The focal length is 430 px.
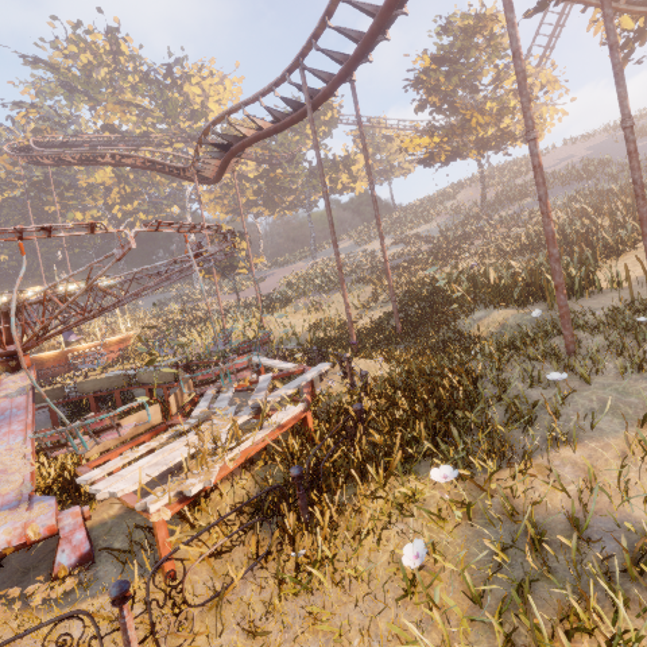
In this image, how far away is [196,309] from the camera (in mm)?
43584

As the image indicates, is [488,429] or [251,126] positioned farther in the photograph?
[251,126]

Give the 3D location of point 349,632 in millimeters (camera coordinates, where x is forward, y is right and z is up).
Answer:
(3643, 194, -2390)

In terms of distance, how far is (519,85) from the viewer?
7.03 metres

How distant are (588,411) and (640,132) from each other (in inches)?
2283

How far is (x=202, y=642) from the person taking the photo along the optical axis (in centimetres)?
393

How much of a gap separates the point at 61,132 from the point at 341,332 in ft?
213

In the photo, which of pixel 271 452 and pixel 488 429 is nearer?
pixel 488 429

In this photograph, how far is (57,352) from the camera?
24.2 m

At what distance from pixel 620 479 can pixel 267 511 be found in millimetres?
3722

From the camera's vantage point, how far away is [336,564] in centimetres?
445

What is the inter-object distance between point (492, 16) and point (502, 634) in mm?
34967

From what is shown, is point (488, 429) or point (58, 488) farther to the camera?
point (58, 488)

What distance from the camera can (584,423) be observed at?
530cm

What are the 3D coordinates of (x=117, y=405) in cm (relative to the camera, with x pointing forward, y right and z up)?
(1223, -581, -224)

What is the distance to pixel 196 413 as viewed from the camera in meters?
8.08

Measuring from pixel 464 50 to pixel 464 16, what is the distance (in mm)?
2148

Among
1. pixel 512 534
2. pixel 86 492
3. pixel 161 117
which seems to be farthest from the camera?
pixel 161 117

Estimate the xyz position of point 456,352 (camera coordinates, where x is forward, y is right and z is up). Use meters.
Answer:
(12.02, 3.59, -0.72)

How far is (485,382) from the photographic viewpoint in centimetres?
740

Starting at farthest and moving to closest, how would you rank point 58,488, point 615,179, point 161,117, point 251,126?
1. point 251,126
2. point 161,117
3. point 615,179
4. point 58,488

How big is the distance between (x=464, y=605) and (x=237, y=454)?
320cm

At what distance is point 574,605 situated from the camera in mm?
3041
